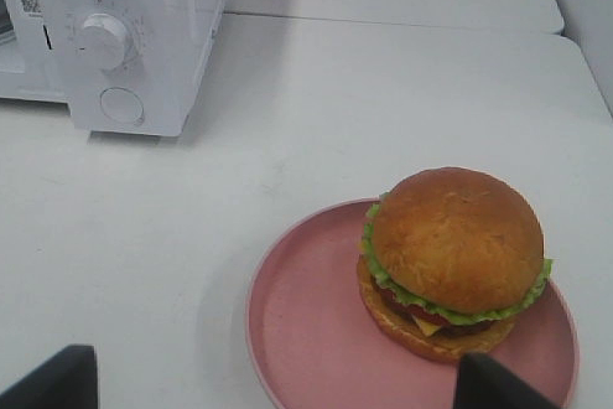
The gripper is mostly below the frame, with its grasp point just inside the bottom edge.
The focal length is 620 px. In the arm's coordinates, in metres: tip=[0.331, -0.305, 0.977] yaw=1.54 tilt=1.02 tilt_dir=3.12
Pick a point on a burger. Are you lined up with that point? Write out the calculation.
Burger: at (452, 263)
Going straight down, the gripper lands: below the picture
Error right in the picture ≈ 0.093 m
Error up in the picture ≈ 0.137 m
Picture right, in the arm's axes = (cos(yaw), sin(yaw)) = (cos(1.54), sin(1.54)) = (0.031, 1.000)
Picture up, in the arm's axes = (-sin(yaw), cos(yaw)) = (-1.000, 0.031)
Move = error right · picture right + error up · picture up = 0.093 · (0.031, 1.000) + 0.137 · (-1.000, 0.031) = (-0.134, 0.097) m
Goal = tip + move = (0.331, -0.305) + (-0.134, 0.097) = (0.197, -0.208) m
Length of the move = √((-0.134)² + 0.097²) = 0.165 m
Lined up (within 0.02 m)? 0.165 ≥ 0.02, so no
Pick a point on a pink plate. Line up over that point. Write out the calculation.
Pink plate: at (320, 367)
Going straight down, the gripper lands: below the picture
Error right in the picture ≈ 0.026 m
Error up in the picture ≈ 0.119 m
Picture right, in the arm's axes = (cos(yaw), sin(yaw)) = (cos(1.54), sin(1.54)) = (0.031, 1.000)
Picture up, in the arm's axes = (-sin(yaw), cos(yaw)) = (-1.000, 0.031)
Move = error right · picture right + error up · picture up = 0.026 · (0.031, 1.000) + 0.119 · (-1.000, 0.031) = (-0.118, 0.030) m
Goal = tip + move = (0.331, -0.305) + (-0.118, 0.030) = (0.213, -0.275) m
Length of the move = √((-0.118)² + 0.030²) = 0.122 m
Lined up already (within 0.02 m)? 0.122 ≥ 0.02, so no
